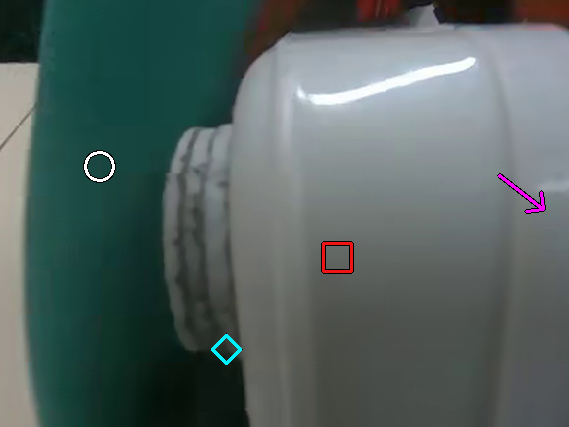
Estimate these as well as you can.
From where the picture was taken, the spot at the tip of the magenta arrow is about 2.0 inches away.
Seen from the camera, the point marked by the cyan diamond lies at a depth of 2.4 inches.
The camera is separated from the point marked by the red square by 2.0 inches.
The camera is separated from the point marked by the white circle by 2.5 inches.
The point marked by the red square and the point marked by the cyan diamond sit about 0.7 inches from each other.
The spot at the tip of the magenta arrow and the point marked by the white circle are 1.7 inches apart.
